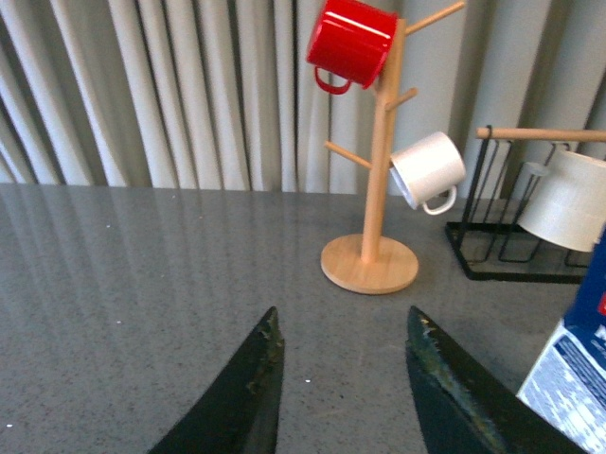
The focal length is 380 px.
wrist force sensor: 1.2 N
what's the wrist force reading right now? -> The wrist force sensor reads 1.2 N.
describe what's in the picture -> A gripper faces a dark speckled tabletop with mugs on a peg stand, a black rack holding a white mug, a blue and white object at the right edge, and a pale curtain behind.
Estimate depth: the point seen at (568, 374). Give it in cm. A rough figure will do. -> 25 centimeters.
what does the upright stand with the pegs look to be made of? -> It looks like light-colored wood.
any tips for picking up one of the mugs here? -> Grip gently, lift clear of its peg
